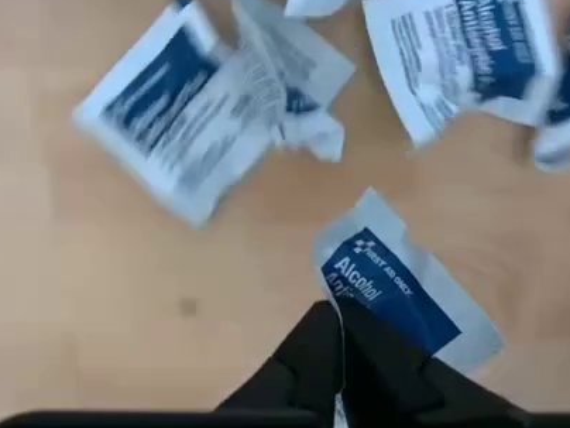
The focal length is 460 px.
Q1. Am I right that the thin white packet at (171, 110) is wider than 10 cm? Format: JSON
A1. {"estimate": false}

Q2. Report the depth value at the thin white packet at (171, 110). (Unit: centimeters) Format: JSON
A2. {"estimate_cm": 13.7}

